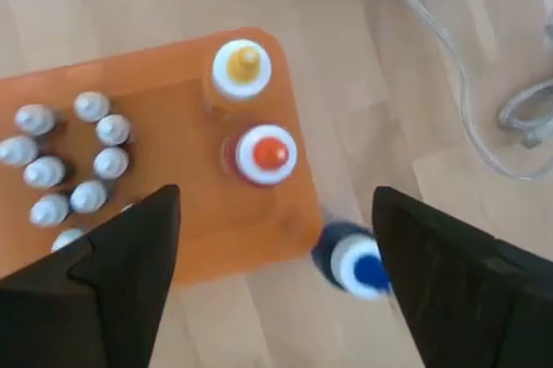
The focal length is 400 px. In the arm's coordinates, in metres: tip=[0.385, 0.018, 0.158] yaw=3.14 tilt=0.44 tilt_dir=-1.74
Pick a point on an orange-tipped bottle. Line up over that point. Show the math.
Orange-tipped bottle: at (266, 155)
Going straight down, the gripper lands at: (235, 195)
Error right in the image ≈ 0.007 m
Error up in the image ≈ 0.021 m
Image right, in the arm's axes = (cos(yaw), sin(yaw)) = (cos(3.14), sin(3.14)) = (-1.000, 0.002)
Image up, in the arm's axes = (-sin(yaw), cos(yaw)) = (-0.002, -1.000)
Move = error right × image right + error up × image up = 0.007 × (-1.000, 0.002) + 0.021 × (-0.002, -1.000) = (-0.007, -0.021) m
New position = tip + move = (0.385, 0.018) + (-0.007, -0.021) = (0.378, -0.003) m
Distance to move = √((-0.007)² + (-0.021)²) = 0.022 m
Lined up already (within 0.02 m)? 0.022 ≥ 0.02, so no
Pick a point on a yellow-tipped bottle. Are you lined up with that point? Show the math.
Yellow-tipped bottle: at (240, 67)
Going straight down, the gripper lands at: (235, 195)
Error right in the image ≈ -0.005 m
Error up in the image ≈ 0.061 m
Image right, in the arm's axes = (cos(yaw), sin(yaw)) = (cos(3.14), sin(3.14)) = (-1.000, 0.002)
Image up, in the arm's axes = (-sin(yaw), cos(yaw)) = (-0.002, -1.000)
Move = error right × image right + error up × image up = -0.005 × (-1.000, 0.002) + 0.061 × (-0.002, -1.000) = (0.005, -0.061) m
New position = tip + move = (0.385, 0.018) + (0.005, -0.061) = (0.390, -0.043) m
Distance to move = √(0.005² + (-0.061)²) = 0.061 m
Lined up (within 0.02 m)? 0.061 ≥ 0.02, so no
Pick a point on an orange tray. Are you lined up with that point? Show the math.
Orange tray: at (142, 185)
Going straight down, the gripper lands at: (235, 195)
Error right in the image ≈ -0.064 m
Error up in the image ≈ 0.007 m
Image right, in the arm's axes = (cos(yaw), sin(yaw)) = (cos(3.14), sin(3.14)) = (-1.000, 0.002)
Image up, in the arm's axes = (-sin(yaw), cos(yaw)) = (-0.002, -1.000)
Move = error right × image right + error up × image up = -0.064 × (-1.000, 0.002) + 0.007 × (-0.002, -1.000) = (0.064, -0.007) m
New position = tip + move = (0.385, 0.018) + (0.064, -0.007) = (0.449, 0.011) m
Distance to move = √(0.064² + (-0.007)²) = 0.064 m
Lined up (within 0.02 m)? 0.064 ≥ 0.02, so no
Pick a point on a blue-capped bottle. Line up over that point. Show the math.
Blue-capped bottle: at (354, 262)
Going straight down, the gripper lands at: (235, 195)
Error right in the image ≈ 0.050 m
Error up in the image ≈ -0.028 m
Image right, in the arm's axes = (cos(yaw), sin(yaw)) = (cos(3.14), sin(3.14)) = (-1.000, 0.002)
Image up, in the arm's axes = (-sin(yaw), cos(yaw)) = (-0.002, -1.000)
Move = error right × image right + error up × image up = 0.050 × (-1.000, 0.002) + (-0.028) × (-0.002, -1.000) = (-0.050, 0.028) m
New position = tip + move = (0.385, 0.018) + (-0.050, 0.028) = (0.335, 0.046) m
Distance to move = √((-0.050)² + 0.028²) = 0.057 m
Lined up already (within 0.02 m)? 0.057 ≥ 0.02, so no
